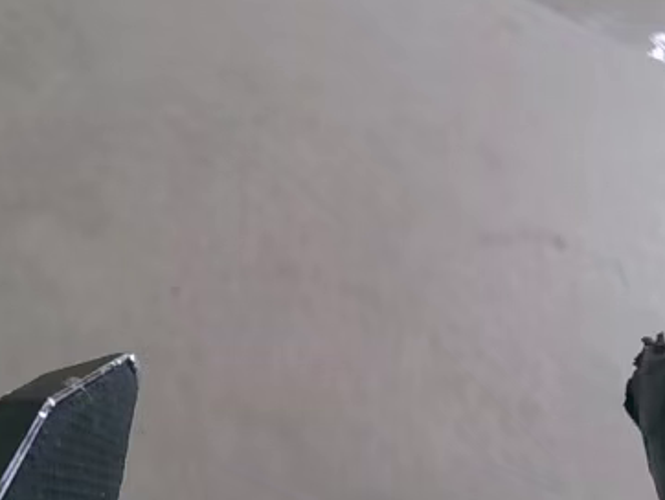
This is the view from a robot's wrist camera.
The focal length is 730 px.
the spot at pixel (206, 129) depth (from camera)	17 cm.
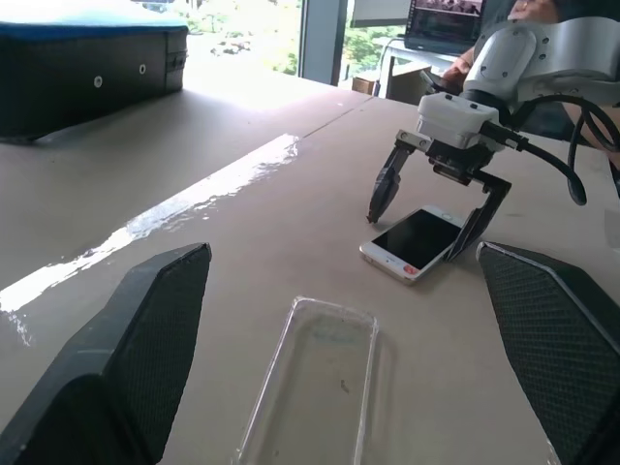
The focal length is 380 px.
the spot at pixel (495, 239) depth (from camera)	34 cm.
